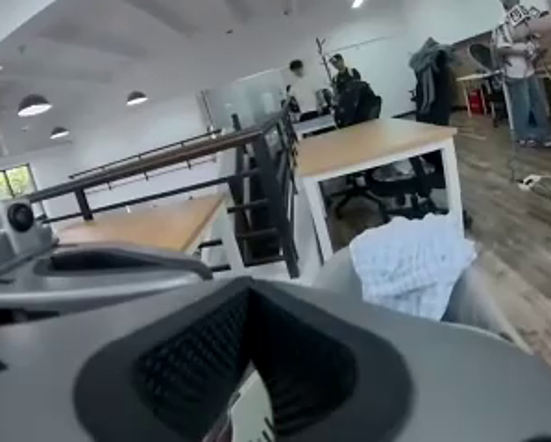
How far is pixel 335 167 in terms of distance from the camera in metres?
1.240

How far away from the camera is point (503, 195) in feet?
5.562

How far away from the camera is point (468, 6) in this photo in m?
2.801

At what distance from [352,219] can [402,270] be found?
6.450ft

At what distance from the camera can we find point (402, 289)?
405 millimetres

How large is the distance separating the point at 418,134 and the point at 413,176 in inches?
12.68

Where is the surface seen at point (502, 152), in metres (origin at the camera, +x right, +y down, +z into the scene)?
(2.246, -0.546, 2.285)

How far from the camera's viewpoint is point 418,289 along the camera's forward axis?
15.52 inches

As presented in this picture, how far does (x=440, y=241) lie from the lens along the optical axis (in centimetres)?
38.7

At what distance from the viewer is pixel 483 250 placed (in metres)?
1.372

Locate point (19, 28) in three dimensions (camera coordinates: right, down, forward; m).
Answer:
(-1.566, -1.048, 1.019)

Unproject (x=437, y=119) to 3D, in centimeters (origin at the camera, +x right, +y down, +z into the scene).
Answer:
(94.3, -54.0, 140.5)

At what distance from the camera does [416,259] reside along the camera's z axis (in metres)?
0.384

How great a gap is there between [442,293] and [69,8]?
6.833 ft

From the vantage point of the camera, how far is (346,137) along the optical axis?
5.685 feet

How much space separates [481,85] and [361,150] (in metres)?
3.862

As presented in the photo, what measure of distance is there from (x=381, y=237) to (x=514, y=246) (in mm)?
1363

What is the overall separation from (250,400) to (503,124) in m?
4.171
